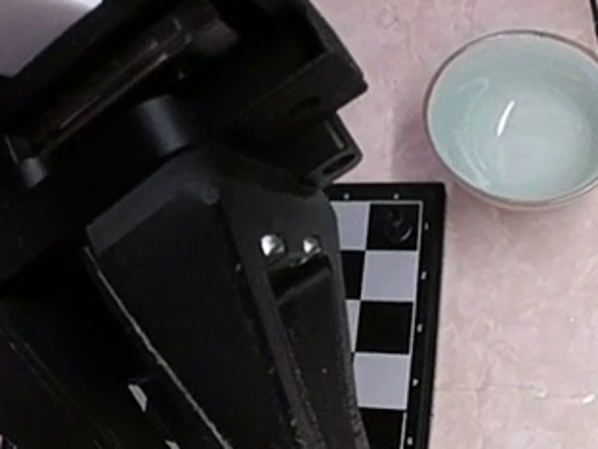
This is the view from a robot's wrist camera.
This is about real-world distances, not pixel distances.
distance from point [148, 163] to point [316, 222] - 0.048 meters.
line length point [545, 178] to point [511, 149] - 0.028 meters.
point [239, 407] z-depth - 0.091 meters.
